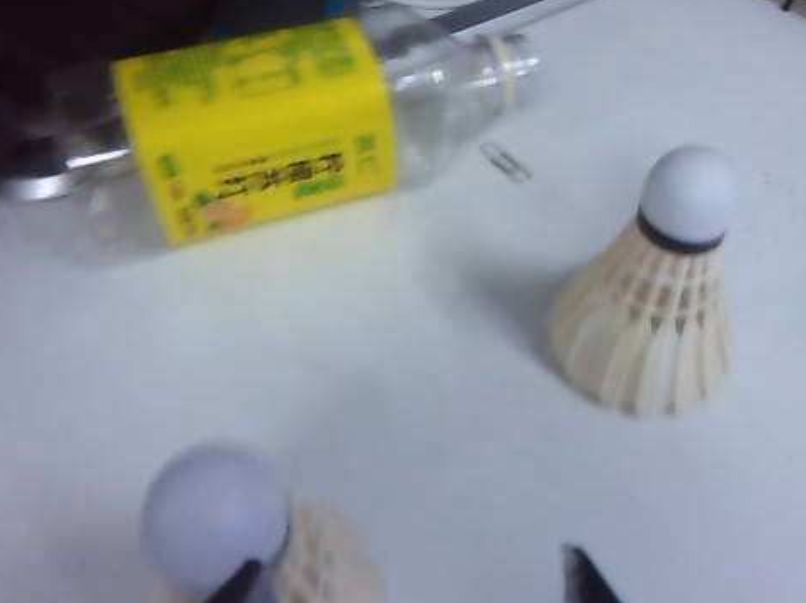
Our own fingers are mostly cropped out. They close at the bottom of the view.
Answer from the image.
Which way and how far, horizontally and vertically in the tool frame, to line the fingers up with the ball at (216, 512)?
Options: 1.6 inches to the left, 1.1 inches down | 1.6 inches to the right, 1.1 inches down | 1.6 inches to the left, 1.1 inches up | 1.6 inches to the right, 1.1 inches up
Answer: 1.6 inches to the left, 1.1 inches down
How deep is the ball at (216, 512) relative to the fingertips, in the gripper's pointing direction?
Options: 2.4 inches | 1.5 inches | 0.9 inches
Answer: 1.5 inches
